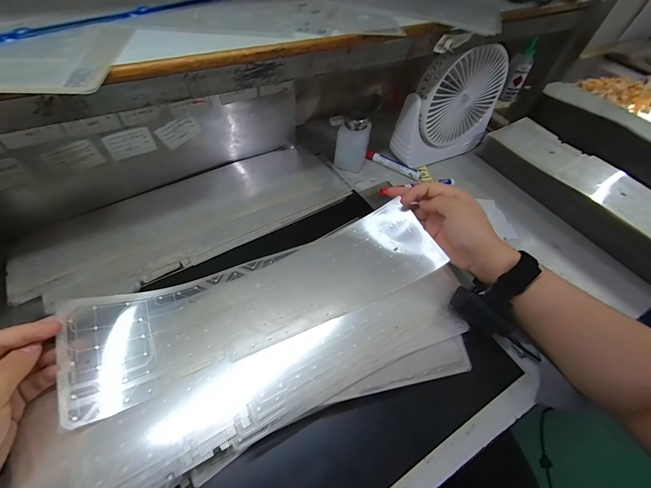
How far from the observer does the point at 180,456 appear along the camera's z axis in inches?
9.67

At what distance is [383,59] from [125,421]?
45.4 centimetres

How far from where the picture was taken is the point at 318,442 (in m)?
0.288

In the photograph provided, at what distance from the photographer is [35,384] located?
10.29 inches

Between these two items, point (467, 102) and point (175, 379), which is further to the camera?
point (467, 102)

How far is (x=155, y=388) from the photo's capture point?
0.275 metres

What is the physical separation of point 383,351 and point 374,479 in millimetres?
116

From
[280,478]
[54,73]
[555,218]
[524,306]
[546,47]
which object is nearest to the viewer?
[54,73]

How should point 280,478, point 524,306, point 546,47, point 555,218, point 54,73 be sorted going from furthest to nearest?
point 546,47 > point 555,218 > point 524,306 > point 280,478 > point 54,73

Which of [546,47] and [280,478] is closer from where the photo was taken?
[280,478]

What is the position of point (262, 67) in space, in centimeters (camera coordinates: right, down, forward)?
(-6.1, -17.0, 27.9)

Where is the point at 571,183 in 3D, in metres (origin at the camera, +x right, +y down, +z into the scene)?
(0.405, -0.100, 0.477)

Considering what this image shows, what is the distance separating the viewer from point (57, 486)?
230 mm

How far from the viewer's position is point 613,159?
1.748 ft

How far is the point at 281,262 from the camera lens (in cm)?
36.6

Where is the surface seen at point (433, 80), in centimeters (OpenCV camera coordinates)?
(16.7, -25.1, 44.6)

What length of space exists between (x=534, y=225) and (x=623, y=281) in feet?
0.462

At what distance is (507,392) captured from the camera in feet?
1.108

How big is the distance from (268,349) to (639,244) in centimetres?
55.4

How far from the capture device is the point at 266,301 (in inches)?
13.05

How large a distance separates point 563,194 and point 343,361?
0.479m

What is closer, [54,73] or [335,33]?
[54,73]

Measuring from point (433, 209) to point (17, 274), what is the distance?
0.538m
